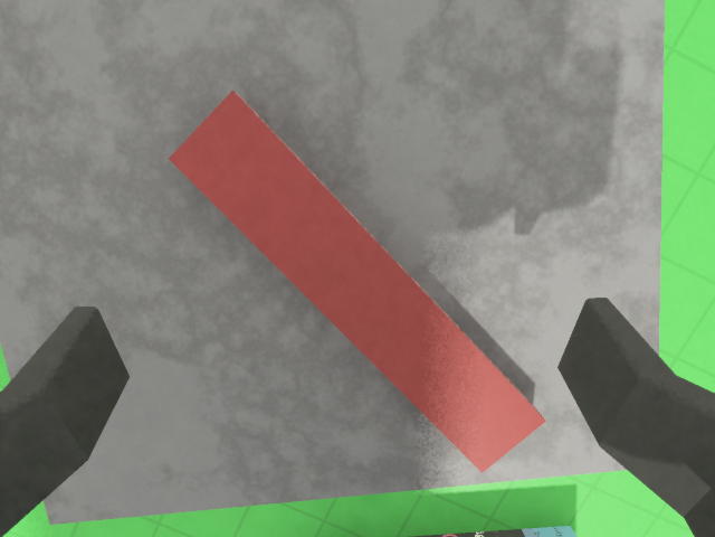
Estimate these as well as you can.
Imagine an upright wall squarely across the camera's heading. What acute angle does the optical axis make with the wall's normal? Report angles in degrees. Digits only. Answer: 80
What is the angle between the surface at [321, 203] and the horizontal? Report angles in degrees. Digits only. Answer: 0
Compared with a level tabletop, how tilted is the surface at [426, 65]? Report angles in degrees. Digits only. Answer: 0
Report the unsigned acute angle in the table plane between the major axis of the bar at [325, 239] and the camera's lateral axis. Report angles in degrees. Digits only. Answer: 46
